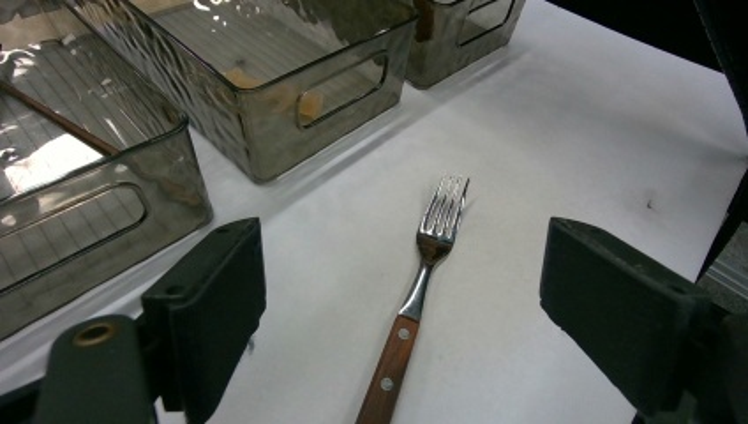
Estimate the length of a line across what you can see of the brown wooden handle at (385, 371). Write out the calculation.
Physical size ≈ 1.4 cm
Opposite edges: (376, 368), (402, 377)
Apparent size = sqrt((402 - 376)^2 + (377 - 368)^2) = 28 px
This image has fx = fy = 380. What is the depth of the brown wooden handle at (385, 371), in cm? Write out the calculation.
Distance from the camera = focal length * physical size / apparent size = 380 * 1.4 / 28 = 19.0 cm
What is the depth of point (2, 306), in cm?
17.0
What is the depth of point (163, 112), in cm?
20.4
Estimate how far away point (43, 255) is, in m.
0.209
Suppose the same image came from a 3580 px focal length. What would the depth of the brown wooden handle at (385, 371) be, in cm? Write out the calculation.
Distance from the camera = focal length * physical size / apparent size = 3580 * 1.4 / 28 = 179.0 cm
